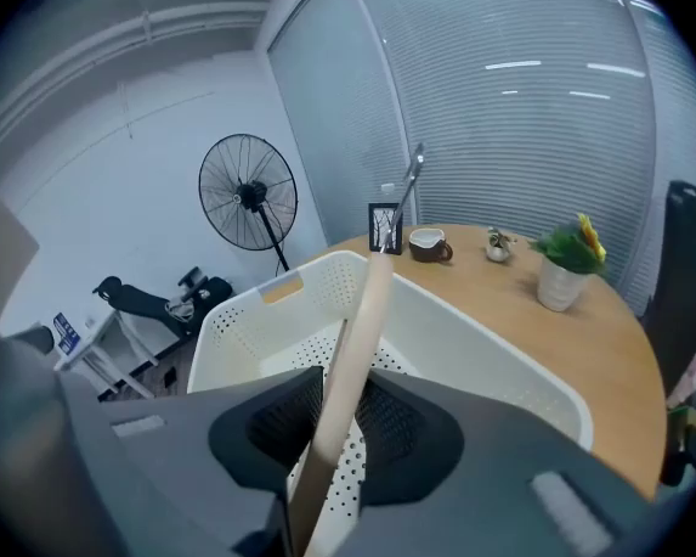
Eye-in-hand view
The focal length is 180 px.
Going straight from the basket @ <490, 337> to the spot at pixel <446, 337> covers 1.9 inches.
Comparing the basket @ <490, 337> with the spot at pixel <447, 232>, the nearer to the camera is the basket @ <490, 337>.
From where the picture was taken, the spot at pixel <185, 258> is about 50.0 inches away.
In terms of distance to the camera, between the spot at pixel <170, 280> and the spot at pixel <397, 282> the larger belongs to the spot at pixel <170, 280>.
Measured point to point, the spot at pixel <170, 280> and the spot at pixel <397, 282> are 75.4 inches apart.
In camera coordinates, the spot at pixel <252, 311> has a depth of 10.4 inches.
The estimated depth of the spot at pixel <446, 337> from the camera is 6.3 inches.
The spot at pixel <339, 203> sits 55.4 inches from the camera.
